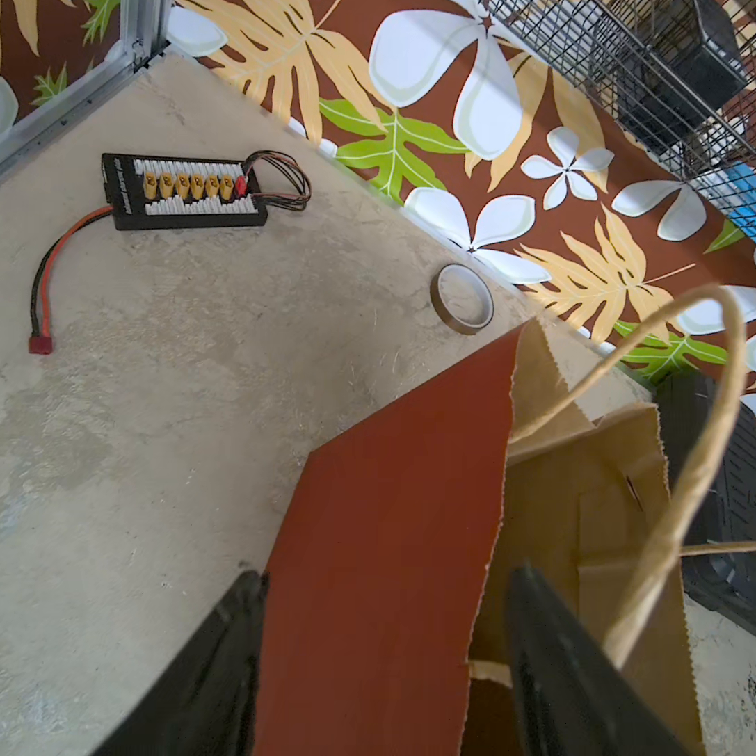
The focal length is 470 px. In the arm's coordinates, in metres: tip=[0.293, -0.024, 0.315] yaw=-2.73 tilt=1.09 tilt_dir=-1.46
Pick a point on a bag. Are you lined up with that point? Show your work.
Bag: pixel (481, 517)
Spot straight below the gripper: (177, 622)
Error right in the picture ~ 0.062 m
Error up in the picture ~ 0.027 m
Picture right, in the arm's axes = (cos(yaw), sin(yaw)) = (cos(-2.73), sin(-2.73)) = (-0.916, -0.400)
Picture up, in the arm's axes = (-sin(yaw), cos(yaw)) = (0.400, -0.916)
Move = error right * picture right + error up * picture up = 0.062 * (-0.916, -0.400) + 0.027 * (0.400, -0.916) = (-0.046, -0.050) m
Goal = tip + move = (0.293, -0.024) + (-0.046, -0.050) = (0.247, -0.074) m
Length of the move = sqrt((-0.046)**2 + (-0.050)**2) = 0.068 m
Lined up (within 0.02 m)? 0.068 >= 0.02, so no
